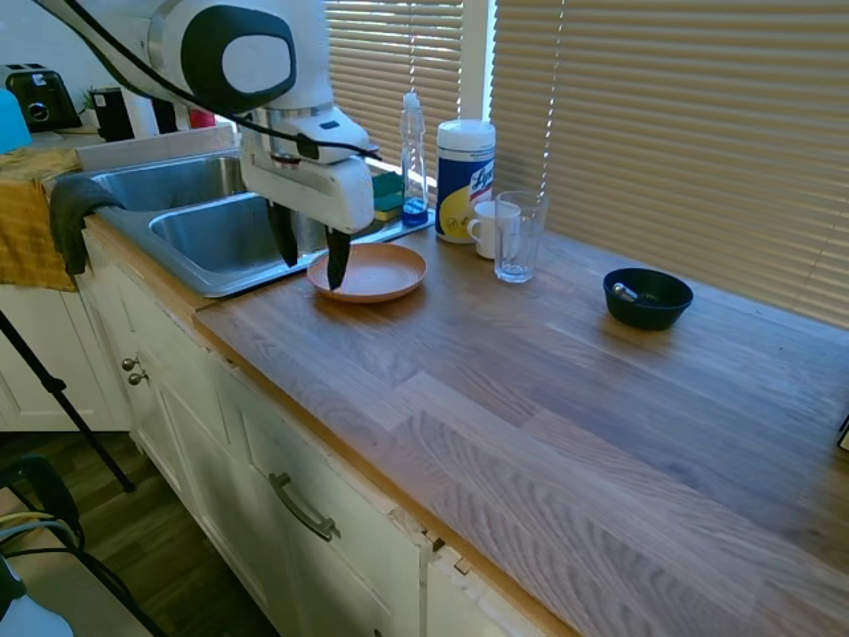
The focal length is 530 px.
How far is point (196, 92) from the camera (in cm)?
44.3
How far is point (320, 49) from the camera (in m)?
0.515
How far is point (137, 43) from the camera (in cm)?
45.4
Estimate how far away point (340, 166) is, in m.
0.540
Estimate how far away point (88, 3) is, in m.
0.443
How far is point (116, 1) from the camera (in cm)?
46.0
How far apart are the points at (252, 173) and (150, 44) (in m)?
0.206
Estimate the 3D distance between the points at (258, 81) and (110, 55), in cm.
14.3
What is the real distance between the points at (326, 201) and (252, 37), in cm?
17.6
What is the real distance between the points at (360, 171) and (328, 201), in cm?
5.0
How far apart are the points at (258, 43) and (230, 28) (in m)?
0.026
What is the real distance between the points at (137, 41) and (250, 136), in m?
0.169
